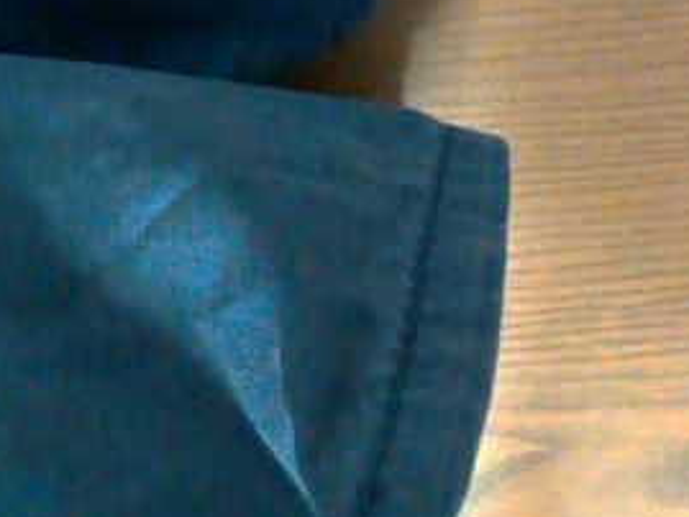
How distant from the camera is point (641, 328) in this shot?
28.5 centimetres

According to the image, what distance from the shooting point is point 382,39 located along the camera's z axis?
0.239 m

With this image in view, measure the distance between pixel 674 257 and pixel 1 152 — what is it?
0.675 feet

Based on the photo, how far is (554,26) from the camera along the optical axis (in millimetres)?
239

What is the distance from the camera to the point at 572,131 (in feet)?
0.830

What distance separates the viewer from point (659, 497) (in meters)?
0.320

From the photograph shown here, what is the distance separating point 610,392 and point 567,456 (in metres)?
0.032

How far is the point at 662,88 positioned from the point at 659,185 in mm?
31

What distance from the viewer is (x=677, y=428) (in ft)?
1.000

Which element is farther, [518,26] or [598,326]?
[598,326]

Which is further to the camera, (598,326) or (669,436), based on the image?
(669,436)

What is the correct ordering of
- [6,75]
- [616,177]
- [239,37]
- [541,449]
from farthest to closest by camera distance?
[541,449], [616,177], [239,37], [6,75]

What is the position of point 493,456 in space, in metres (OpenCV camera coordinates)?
(0.056, 0.075, 0.307)

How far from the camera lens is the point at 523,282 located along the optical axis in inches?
10.83

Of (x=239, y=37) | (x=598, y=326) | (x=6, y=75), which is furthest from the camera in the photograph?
(x=598, y=326)

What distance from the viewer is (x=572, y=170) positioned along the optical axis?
258 mm

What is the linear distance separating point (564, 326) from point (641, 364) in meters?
0.035

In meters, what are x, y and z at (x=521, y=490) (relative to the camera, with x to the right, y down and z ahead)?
(0.069, 0.090, 0.315)

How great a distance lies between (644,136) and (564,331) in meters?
0.071

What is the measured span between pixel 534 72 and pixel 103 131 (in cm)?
12.4

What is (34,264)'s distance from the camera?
0.194 metres

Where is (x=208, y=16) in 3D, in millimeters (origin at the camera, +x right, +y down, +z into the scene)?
(-37, -66, 235)

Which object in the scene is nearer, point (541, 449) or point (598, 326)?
point (598, 326)
